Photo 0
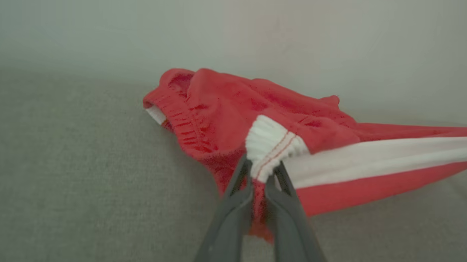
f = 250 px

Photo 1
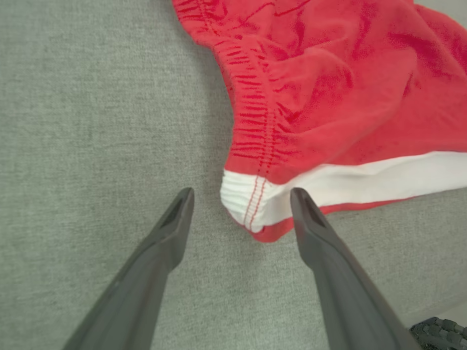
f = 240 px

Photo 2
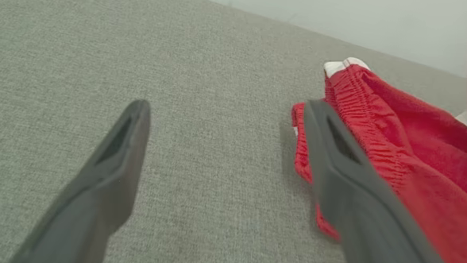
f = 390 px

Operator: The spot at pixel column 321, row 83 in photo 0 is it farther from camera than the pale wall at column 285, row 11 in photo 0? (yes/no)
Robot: yes
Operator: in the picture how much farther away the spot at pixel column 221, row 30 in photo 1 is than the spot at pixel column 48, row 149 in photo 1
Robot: 21 millimetres
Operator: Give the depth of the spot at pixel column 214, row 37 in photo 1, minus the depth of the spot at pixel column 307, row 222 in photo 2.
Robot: -109 millimetres
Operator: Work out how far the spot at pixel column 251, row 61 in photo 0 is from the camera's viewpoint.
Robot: 383 millimetres
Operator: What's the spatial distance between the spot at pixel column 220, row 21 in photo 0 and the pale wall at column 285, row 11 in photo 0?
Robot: 93 millimetres
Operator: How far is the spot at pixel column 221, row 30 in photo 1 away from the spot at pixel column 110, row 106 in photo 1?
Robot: 69 millimetres
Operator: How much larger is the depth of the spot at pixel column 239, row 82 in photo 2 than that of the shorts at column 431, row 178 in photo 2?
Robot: 78 millimetres
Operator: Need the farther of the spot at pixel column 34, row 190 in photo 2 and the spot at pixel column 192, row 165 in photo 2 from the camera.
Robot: the spot at pixel column 192, row 165 in photo 2
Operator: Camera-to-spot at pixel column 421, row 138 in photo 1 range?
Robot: 154 millimetres
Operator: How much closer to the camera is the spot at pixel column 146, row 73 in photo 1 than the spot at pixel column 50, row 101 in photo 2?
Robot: 103 millimetres
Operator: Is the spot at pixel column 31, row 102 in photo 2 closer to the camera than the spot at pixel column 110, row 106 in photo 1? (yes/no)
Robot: no
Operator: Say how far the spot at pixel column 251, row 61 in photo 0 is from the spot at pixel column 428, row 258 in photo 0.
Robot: 324 millimetres
